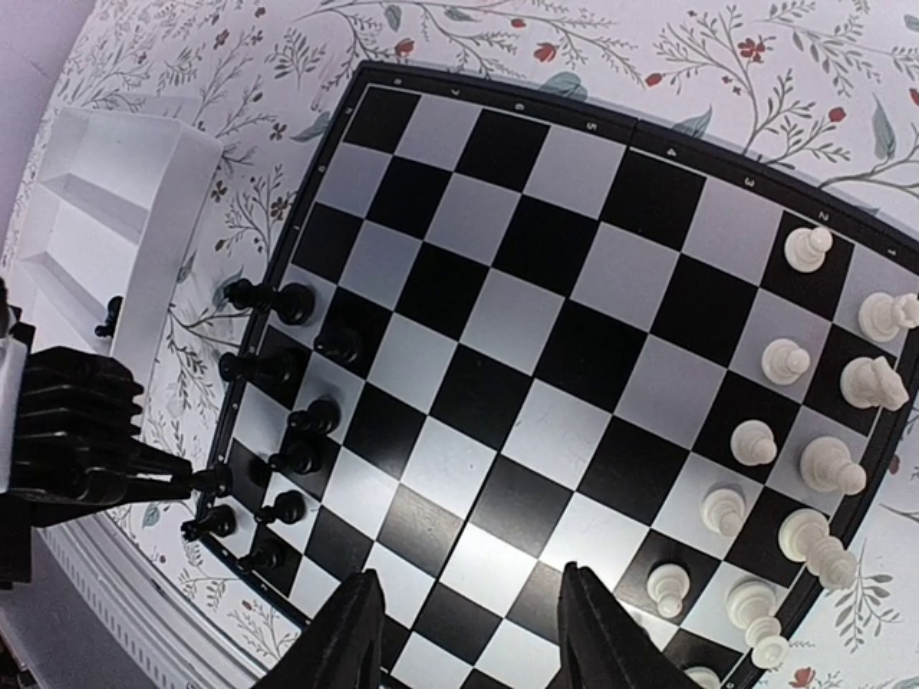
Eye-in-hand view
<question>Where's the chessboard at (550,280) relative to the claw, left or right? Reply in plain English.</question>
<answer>For alignment with the chessboard at (550,280), the direction of travel is right.</answer>
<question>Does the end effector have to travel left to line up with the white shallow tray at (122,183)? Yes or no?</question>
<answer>Yes.</answer>
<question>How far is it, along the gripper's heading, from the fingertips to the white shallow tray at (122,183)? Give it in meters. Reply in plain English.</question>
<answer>In the pointing direction, the distance still to close between the jaws and the white shallow tray at (122,183) is 0.277 meters.</answer>
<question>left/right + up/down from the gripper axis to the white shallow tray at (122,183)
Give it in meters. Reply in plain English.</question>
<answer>The sideways and vertical offset from the gripper's axis to the white shallow tray at (122,183) is 0.272 meters left and 0.069 meters up.</answer>
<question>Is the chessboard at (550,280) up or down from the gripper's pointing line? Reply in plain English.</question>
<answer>In the tool frame, pointing straight at the chessboard at (550,280) requires the gripper to move up.</answer>
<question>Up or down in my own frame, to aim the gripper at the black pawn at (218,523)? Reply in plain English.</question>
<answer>In the gripper's own frame, the vertical direction toward the black pawn at (218,523) is down.</answer>
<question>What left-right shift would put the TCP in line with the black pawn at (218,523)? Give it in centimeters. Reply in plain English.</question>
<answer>Measured sideways from the fingers, the position of the black pawn at (218,523) is 12.9 centimeters left.</answer>
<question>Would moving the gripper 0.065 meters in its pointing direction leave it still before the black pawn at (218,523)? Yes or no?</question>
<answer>Yes.</answer>
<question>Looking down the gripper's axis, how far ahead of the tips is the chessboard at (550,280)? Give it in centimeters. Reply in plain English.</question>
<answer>To be level with the chessboard at (550,280), the gripper must still advance 10.8 centimeters.</answer>
